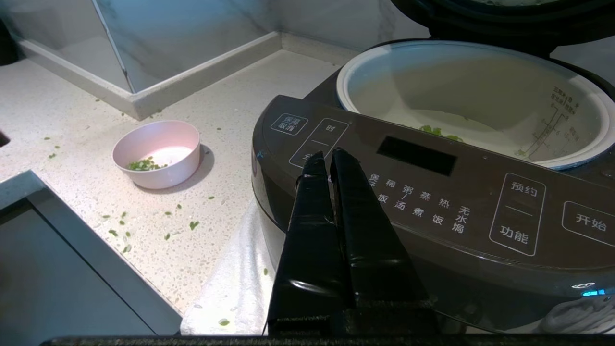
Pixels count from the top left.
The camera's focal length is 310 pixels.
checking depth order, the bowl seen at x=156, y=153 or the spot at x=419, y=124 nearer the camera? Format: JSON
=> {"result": "spot at x=419, y=124"}
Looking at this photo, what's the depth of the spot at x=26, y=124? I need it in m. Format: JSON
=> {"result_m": 0.56}
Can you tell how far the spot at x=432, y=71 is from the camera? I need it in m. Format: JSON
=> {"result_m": 0.39}
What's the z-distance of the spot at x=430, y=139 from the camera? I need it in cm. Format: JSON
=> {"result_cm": 18}
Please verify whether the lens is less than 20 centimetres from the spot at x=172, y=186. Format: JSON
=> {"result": false}
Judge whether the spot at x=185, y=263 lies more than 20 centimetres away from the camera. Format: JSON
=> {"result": true}
